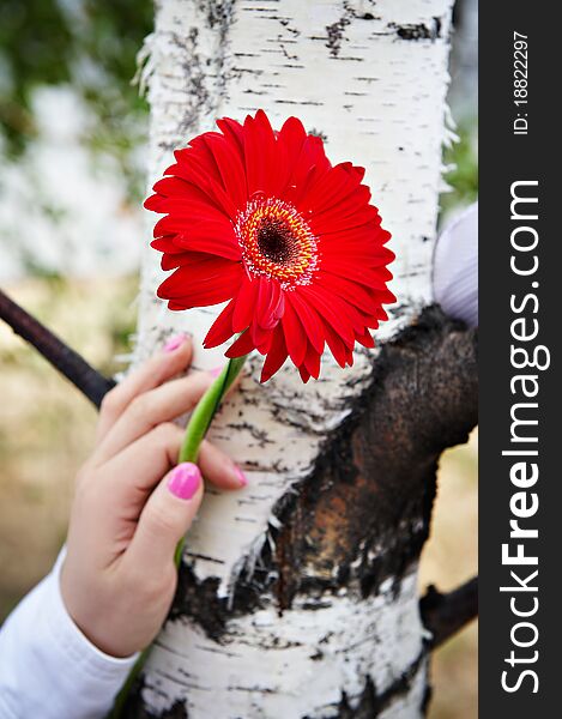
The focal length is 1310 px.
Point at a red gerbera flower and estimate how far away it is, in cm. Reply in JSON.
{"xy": [272, 245], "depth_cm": 51.4}
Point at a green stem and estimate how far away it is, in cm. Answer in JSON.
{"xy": [186, 453], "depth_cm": 60.7}
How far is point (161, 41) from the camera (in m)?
0.65
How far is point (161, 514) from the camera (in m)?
0.61
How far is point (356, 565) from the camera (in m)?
0.66
